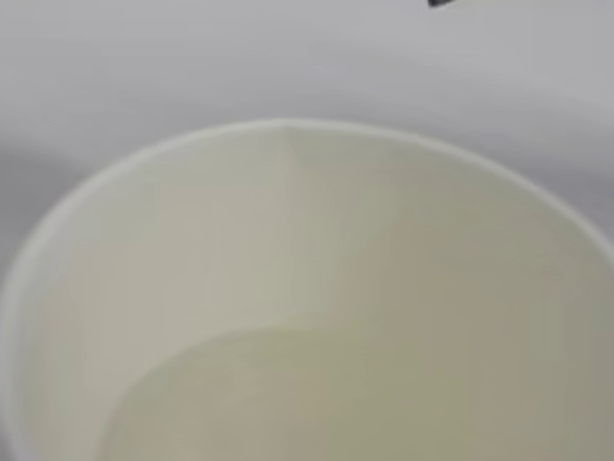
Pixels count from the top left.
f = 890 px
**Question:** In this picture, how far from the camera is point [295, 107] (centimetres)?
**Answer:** 38.5

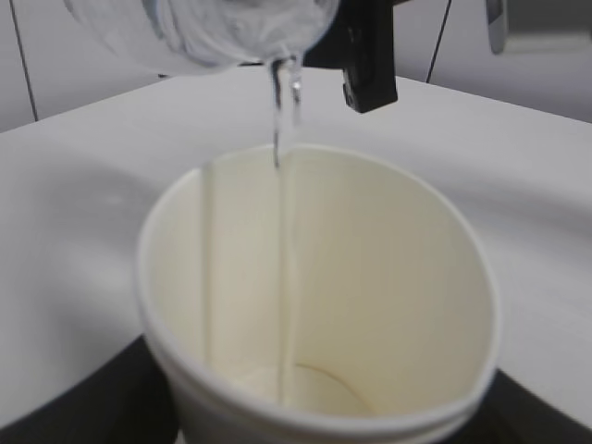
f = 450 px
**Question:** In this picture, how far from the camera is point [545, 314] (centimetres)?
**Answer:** 24.9

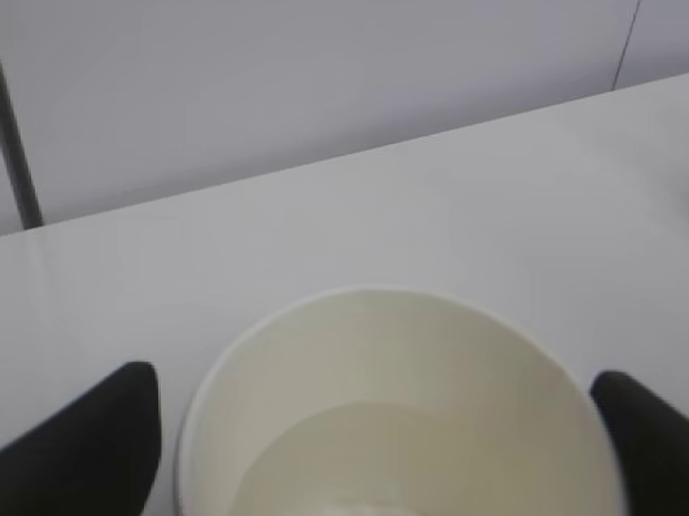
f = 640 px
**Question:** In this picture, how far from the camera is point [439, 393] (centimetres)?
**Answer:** 14.7

